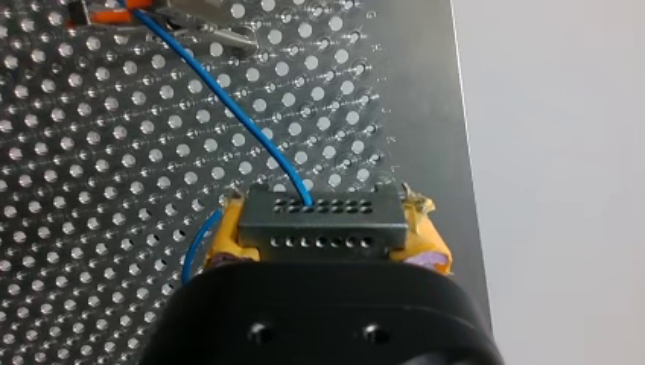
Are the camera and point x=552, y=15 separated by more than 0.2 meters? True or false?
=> True
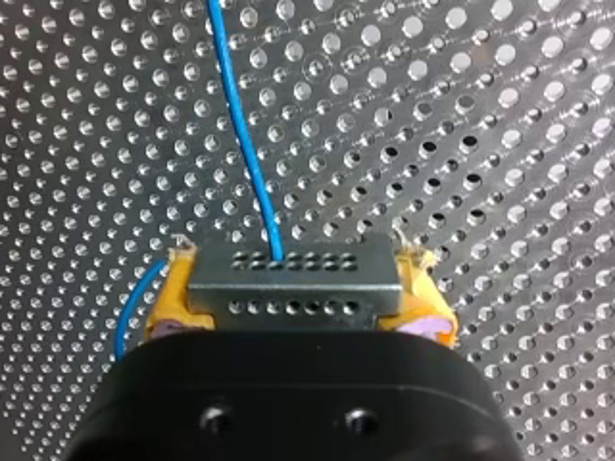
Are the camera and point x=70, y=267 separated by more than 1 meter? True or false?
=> False
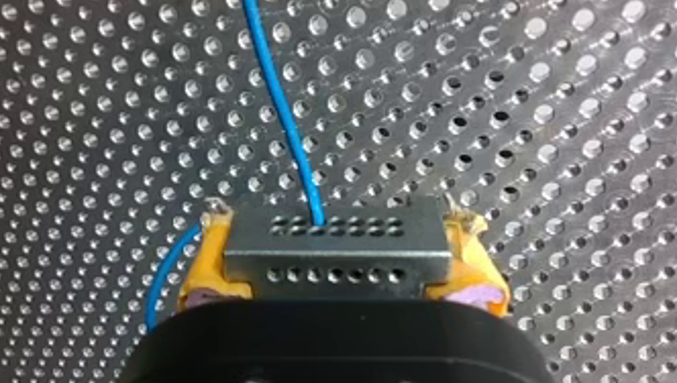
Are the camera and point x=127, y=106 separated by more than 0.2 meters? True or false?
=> True
